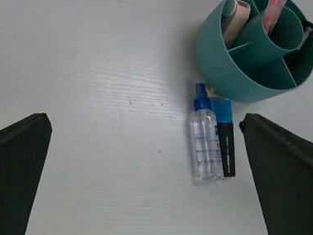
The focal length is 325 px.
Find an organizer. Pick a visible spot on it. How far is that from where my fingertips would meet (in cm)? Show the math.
Where the fingertips would meet: pixel (146, 120), depth ≈ 14.9 cm
Organizer: pixel (239, 76), depth ≈ 39.4 cm
Forward = object depth - fingertip depth = 39.4 - 14.9 = 24.5 cm
Right of the fingertips ≈ 10.4 cm
Down from the fingertips ≈ -2.7 cm
Total distance = √(forward² + right² + down²) = √(24.5² + 10.4² + (-2.7)²) = 26.8 cm
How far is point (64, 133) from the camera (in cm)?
38.6
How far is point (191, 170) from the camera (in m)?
0.43
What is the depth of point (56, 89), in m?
0.40
